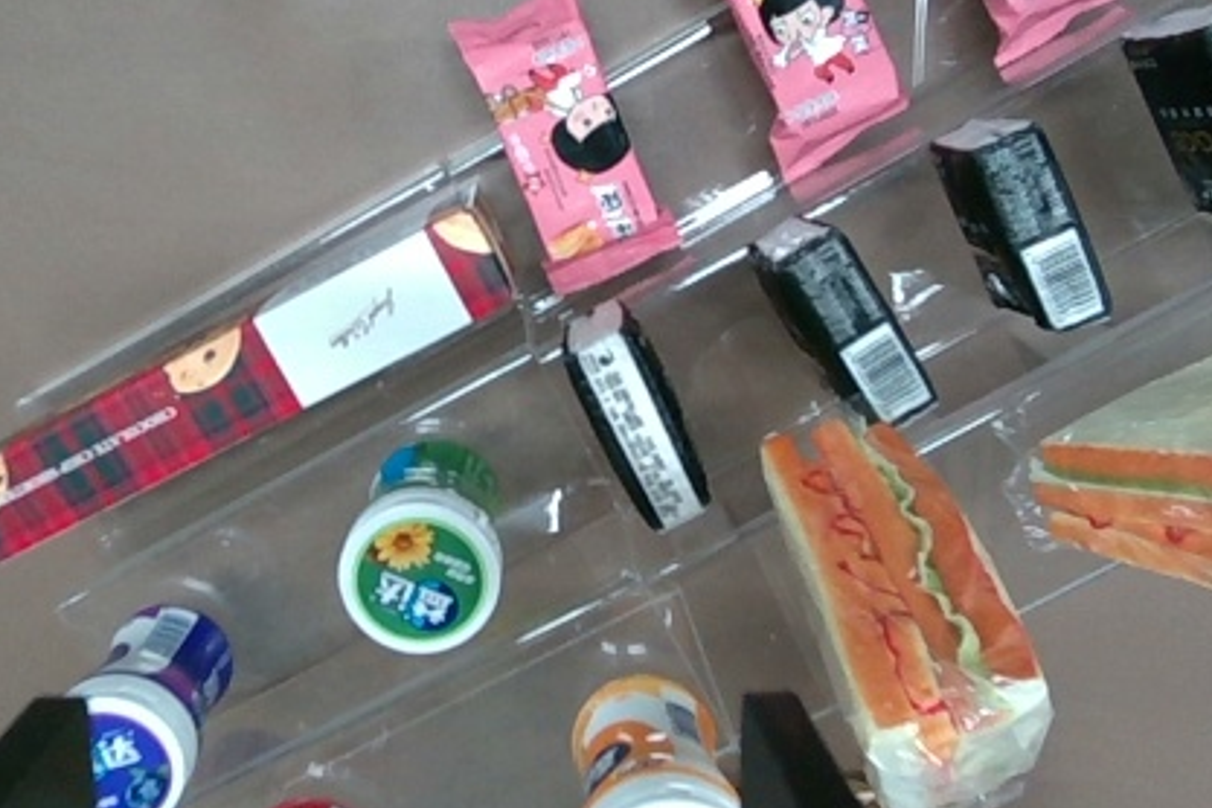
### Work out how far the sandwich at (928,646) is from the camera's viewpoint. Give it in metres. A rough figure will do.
0.31m, roughly.

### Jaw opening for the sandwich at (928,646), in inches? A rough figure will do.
Looks like 2in.

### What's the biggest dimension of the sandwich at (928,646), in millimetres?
Probably 123mm.

